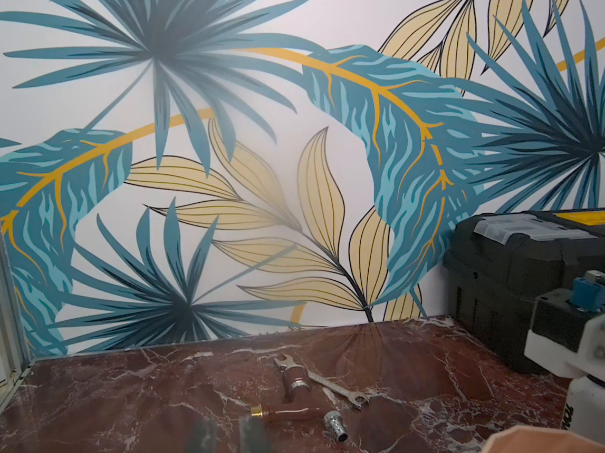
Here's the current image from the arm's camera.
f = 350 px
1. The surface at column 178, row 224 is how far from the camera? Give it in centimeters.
about 59.3 centimeters
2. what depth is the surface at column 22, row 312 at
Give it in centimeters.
about 53.9 centimeters
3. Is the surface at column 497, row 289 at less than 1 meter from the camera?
yep
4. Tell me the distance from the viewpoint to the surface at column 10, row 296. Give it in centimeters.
about 51.6 centimeters
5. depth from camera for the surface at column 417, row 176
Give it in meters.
about 0.715 meters
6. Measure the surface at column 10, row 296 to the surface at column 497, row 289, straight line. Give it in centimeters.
about 78.2 centimeters
